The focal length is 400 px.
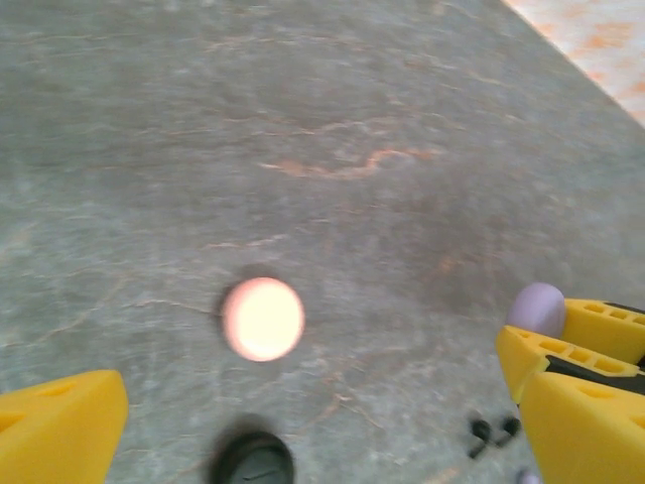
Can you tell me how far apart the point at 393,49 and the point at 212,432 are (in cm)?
33.4

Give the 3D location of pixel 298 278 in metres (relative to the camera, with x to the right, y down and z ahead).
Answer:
(-0.013, 0.024, 0.270)

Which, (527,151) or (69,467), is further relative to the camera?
(527,151)

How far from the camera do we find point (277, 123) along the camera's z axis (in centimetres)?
27.8

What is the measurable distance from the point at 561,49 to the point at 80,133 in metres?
0.620

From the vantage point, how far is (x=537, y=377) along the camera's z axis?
93mm

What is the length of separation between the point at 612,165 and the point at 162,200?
622 millimetres

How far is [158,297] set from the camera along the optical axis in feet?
0.725

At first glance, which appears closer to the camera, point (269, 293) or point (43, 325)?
point (43, 325)

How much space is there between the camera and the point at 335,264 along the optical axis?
28.7 centimetres

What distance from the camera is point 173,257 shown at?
8.99 inches

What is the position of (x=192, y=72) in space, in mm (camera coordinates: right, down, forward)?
(-79, -108, 250)

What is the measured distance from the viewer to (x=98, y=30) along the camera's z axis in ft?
0.735

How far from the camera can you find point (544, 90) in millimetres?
493

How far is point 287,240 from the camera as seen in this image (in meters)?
0.269

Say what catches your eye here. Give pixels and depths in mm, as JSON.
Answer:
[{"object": "pink puck", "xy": [262, 319], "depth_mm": 232}, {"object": "black puck", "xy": [252, 461], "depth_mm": 219}]

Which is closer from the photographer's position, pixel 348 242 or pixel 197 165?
pixel 197 165

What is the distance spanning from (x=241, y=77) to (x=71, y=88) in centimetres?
10.3
